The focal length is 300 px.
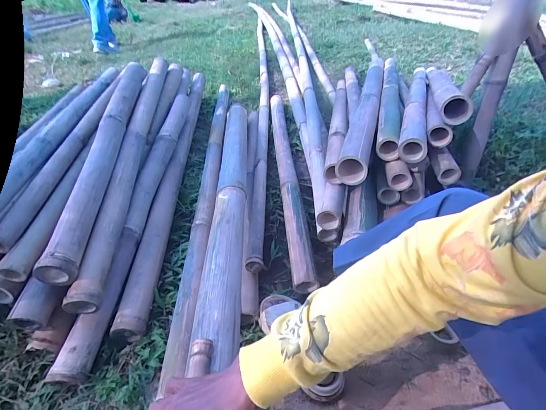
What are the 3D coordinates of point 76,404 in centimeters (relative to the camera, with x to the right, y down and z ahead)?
(-37.9, 38.4, 58.6)

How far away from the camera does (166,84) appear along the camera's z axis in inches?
50.10

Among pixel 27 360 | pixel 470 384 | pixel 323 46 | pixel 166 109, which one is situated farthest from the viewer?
pixel 323 46

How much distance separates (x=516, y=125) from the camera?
113.3cm

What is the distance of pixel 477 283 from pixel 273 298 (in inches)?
23.16

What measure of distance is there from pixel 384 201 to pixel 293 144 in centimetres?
62.4

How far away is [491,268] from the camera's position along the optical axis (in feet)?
0.75

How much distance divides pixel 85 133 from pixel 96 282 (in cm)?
53.0

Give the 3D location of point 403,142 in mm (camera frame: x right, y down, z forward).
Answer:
(275, -132, 642)

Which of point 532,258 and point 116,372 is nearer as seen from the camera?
point 532,258

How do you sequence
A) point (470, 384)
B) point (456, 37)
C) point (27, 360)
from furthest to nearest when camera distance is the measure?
point (456, 37) → point (27, 360) → point (470, 384)

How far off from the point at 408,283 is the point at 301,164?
95.4 centimetres

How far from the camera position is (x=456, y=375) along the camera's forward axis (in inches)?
24.53

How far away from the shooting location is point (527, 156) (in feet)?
3.37

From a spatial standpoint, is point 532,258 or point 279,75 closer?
point 532,258

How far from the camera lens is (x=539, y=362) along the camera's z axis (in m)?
0.35

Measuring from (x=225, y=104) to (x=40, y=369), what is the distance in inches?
54.16

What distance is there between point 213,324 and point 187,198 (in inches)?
26.03

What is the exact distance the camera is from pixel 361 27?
2.31 meters

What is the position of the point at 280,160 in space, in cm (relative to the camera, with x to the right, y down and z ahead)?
(2.9, -16.9, 115.4)

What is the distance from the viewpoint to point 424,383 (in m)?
0.62

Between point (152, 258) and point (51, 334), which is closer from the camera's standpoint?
point (51, 334)

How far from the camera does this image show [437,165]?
0.71 meters
